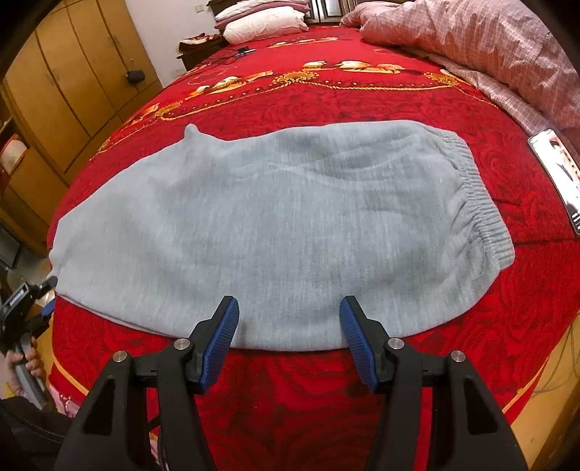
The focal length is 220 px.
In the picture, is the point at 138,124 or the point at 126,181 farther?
the point at 138,124

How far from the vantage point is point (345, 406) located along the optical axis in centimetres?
10.1

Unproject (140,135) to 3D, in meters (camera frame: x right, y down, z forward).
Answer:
(-0.302, -0.217, 0.333)

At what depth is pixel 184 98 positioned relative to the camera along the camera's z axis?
39.4 centimetres

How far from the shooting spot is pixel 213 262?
0.508 feet

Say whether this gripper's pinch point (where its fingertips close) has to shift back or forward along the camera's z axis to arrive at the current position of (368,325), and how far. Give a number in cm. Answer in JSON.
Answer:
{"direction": "back", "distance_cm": 4.0}

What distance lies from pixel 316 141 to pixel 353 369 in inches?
6.40

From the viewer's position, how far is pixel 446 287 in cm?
10.2

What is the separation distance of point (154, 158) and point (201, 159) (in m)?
0.089

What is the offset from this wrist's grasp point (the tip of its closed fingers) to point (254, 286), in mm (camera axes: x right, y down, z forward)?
(-24, -9, 11)

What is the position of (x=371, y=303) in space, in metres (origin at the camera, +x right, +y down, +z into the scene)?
(0.044, 0.033, 0.114)

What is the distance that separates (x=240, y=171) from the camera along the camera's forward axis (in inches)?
7.20

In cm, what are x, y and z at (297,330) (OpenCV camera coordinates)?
(0.4, 5.1, 12.3)

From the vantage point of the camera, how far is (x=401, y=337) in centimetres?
11.0

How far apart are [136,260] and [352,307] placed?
0.622 ft

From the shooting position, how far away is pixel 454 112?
0.658ft

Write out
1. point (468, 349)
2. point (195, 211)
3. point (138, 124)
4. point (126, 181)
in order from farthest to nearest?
point (138, 124)
point (126, 181)
point (195, 211)
point (468, 349)

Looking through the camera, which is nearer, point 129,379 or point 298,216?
point 129,379

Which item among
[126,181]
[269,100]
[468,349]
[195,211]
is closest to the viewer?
[468,349]

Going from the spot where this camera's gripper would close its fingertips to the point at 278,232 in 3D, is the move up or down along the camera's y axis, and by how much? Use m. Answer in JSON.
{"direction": "up", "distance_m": 0.044}

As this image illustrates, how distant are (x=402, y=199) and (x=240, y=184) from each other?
0.416 feet

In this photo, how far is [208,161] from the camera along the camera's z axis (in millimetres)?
195

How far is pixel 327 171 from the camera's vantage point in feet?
0.520

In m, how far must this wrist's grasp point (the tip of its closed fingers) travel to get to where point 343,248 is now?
0.045

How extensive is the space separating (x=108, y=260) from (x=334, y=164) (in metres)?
0.244

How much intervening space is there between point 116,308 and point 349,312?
20.3cm

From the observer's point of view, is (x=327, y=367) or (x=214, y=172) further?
(x=214, y=172)
